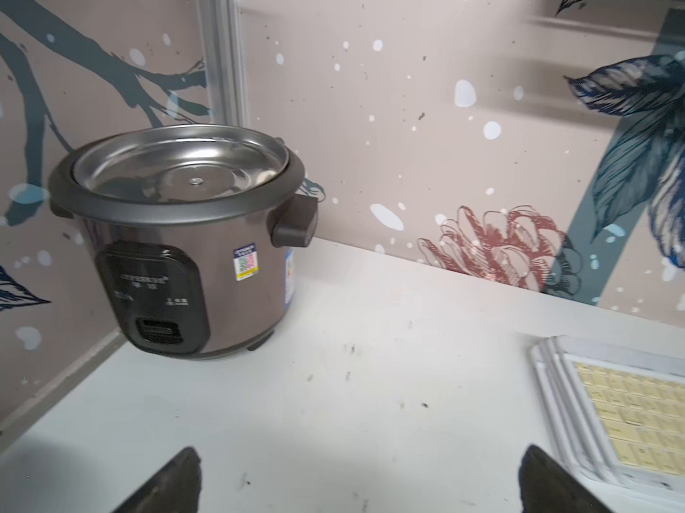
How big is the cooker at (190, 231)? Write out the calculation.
Actual size ≈ 23.5 cm
Opposite edges: (166, 126), (219, 355)
Apparent size = √((219 − 166)² + (355 − 126)²) = 235 px
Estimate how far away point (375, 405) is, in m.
0.317
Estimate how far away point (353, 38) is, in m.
0.429
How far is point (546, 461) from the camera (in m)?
0.085
